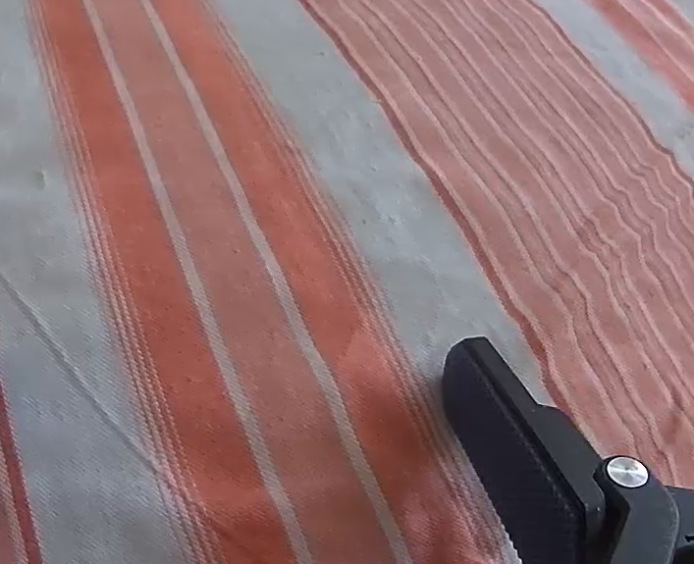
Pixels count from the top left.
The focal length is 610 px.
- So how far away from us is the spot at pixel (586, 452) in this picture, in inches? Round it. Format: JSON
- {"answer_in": 3}
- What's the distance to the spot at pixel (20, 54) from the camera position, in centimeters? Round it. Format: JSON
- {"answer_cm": 15}
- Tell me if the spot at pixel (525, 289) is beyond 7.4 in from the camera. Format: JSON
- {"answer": false}
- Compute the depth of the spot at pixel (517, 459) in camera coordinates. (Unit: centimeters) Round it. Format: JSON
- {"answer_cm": 9}
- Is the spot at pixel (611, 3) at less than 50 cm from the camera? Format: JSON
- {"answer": true}
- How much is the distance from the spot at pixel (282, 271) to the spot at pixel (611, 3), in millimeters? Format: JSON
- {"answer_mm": 178}
